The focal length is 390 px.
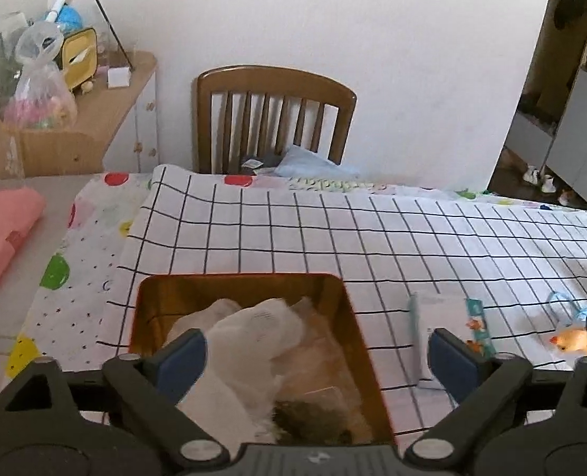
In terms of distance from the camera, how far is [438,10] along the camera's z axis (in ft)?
3.371

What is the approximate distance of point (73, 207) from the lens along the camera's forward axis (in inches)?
18.11

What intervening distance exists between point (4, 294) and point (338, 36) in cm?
106.5

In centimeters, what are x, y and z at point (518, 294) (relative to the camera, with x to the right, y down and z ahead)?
(29.3, 7.4, 45.3)

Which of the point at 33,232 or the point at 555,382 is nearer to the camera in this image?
the point at 555,382

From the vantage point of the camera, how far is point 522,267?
1.629ft

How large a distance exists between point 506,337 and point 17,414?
45.2 cm

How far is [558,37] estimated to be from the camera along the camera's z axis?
2.279 m

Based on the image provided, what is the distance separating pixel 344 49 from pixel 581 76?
2.029 metres

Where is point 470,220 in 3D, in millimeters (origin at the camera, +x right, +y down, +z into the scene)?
(276, -28, 576)

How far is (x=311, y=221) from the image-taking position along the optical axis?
20.38 inches

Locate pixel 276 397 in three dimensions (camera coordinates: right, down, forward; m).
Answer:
(-0.014, 0.116, 0.272)

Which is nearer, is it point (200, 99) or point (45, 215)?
point (45, 215)

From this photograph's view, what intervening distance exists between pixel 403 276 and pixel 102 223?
374 mm

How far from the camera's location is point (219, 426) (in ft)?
0.692

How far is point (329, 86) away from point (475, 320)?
31.92 inches

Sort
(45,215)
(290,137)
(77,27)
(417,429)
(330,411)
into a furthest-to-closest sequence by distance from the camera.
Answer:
(290,137), (77,27), (45,215), (417,429), (330,411)

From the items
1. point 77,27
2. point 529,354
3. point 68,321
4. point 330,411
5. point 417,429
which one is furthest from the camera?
point 77,27

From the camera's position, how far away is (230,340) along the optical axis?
27.1cm

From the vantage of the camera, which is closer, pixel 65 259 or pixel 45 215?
pixel 65 259

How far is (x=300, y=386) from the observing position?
0.979 feet

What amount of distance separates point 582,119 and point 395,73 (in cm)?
180.1

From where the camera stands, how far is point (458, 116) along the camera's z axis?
50.10 inches
